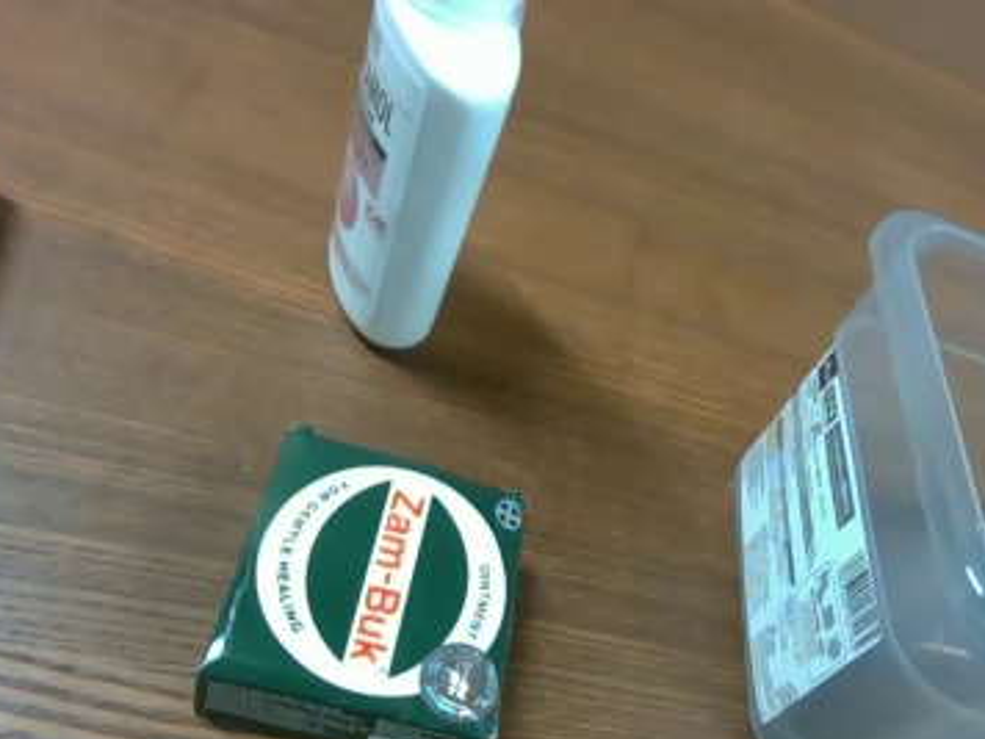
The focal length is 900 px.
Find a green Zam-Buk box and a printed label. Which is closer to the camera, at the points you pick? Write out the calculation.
Green Zam-Buk box: at (358, 651), depth: about 18.8 cm
Printed label: at (806, 568), depth: about 22.5 cm
Depths: 18.8 < 22.5
Closer to the camera: green Zam-Buk box
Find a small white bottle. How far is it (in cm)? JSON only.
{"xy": [402, 211], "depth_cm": 22.8}
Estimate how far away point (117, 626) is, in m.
0.197
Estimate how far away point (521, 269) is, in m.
0.315
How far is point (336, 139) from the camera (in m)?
0.316
